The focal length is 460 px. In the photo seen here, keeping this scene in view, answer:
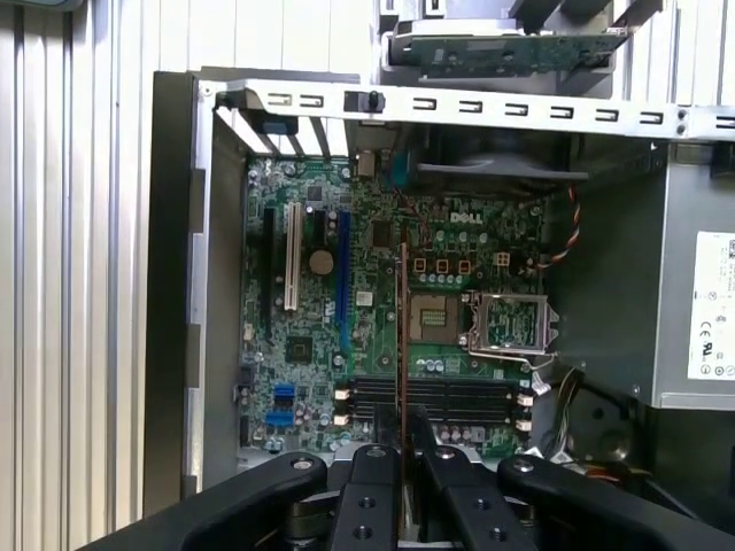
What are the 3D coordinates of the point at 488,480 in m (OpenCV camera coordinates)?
(0.027, 0.044, 0.099)

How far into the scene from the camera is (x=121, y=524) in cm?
39.8

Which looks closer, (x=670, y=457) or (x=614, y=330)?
(x=614, y=330)

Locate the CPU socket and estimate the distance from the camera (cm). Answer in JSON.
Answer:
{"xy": [507, 323], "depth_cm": 37.8}

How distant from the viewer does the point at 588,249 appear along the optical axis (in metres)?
0.311

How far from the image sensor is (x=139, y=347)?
0.390 meters

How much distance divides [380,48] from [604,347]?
0.939 feet

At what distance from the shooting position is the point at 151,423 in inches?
8.73

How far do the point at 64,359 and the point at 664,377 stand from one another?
1.470ft

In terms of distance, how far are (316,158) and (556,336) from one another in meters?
0.237

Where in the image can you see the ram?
(402,334)

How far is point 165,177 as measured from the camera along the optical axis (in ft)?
0.706

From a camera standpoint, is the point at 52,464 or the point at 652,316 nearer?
the point at 652,316

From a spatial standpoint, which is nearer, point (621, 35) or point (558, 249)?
point (621, 35)

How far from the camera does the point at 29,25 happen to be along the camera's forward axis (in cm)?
37.5

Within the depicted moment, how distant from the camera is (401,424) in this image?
146 mm

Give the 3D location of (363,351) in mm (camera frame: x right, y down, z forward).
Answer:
(-4, 59, 377)

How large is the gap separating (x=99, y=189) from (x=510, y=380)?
38.3 cm

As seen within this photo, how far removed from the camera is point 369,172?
0.347 m
